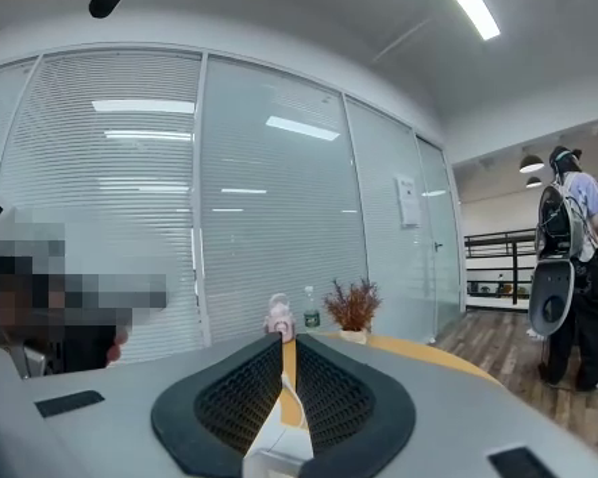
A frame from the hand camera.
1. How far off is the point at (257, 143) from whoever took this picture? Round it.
3 feet
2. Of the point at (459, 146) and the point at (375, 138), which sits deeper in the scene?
the point at (459, 146)
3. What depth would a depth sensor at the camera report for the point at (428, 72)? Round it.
7 feet
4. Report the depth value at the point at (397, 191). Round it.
5 feet
